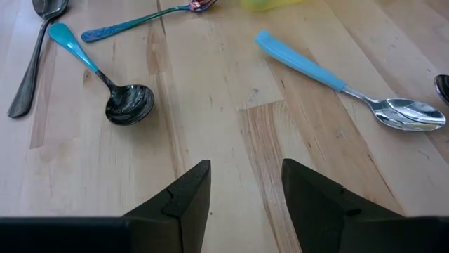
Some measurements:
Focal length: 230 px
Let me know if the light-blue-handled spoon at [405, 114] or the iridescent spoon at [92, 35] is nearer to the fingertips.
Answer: The light-blue-handled spoon
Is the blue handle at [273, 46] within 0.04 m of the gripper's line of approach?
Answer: No
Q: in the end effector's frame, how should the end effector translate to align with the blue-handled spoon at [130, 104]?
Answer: Left by 0.088 m, up by 0.011 m
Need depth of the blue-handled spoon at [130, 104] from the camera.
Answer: Approximately 0.183 m
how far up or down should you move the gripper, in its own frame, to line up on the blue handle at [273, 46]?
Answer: Up by 0.055 m
